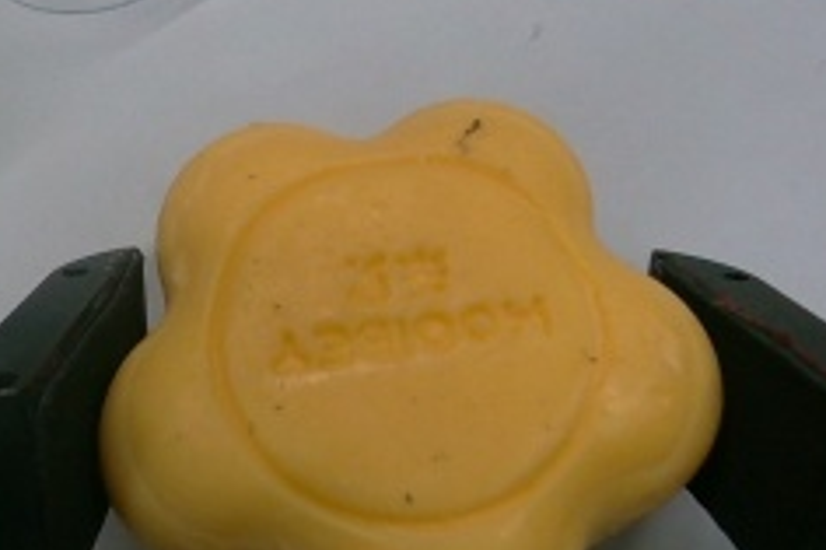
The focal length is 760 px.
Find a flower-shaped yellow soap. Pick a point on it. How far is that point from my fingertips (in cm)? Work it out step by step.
Where the fingertips would meet: at (383, 306), depth ≈ 11.4 cm
Flower-shaped yellow soap: at (414, 380), depth ≈ 6.5 cm
Ahead = object depth - fingertip depth = 6.5 - 11.4 = -4.9 cm
Right of the fingertips ≈ -0.1 cm
Down from the fingertips ≈ 0.3 cm
Total distance = sqrt(ahead^2 + right^2 + down^2) = sqrt((-4.9)^2 + (-0.1)^2 + 0.3^2) = 4.9 cm
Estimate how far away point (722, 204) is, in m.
0.12
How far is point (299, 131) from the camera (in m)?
0.08
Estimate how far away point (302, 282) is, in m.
0.07
